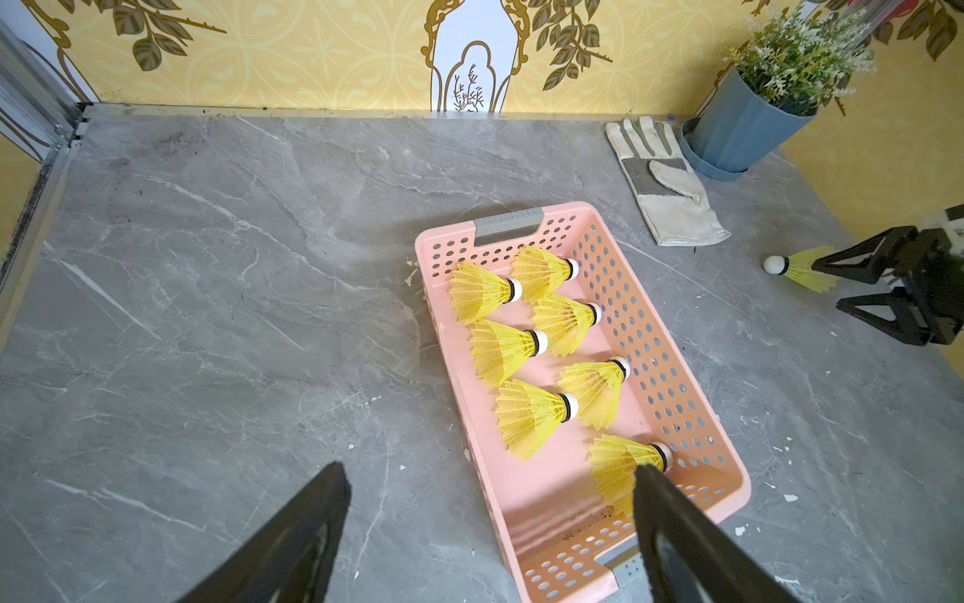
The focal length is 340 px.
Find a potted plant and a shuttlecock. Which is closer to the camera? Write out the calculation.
Potted plant: pixel (801, 55), depth ~ 44.8 cm
Shuttlecock: pixel (533, 411), depth ~ 30.3 cm
Comparison: 30.3 < 44.8
Closer to the camera: shuttlecock
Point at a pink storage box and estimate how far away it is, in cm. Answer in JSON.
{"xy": [560, 534], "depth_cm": 30.6}
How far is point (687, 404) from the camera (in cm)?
31.4
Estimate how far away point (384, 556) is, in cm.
27.6
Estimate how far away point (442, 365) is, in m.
0.354
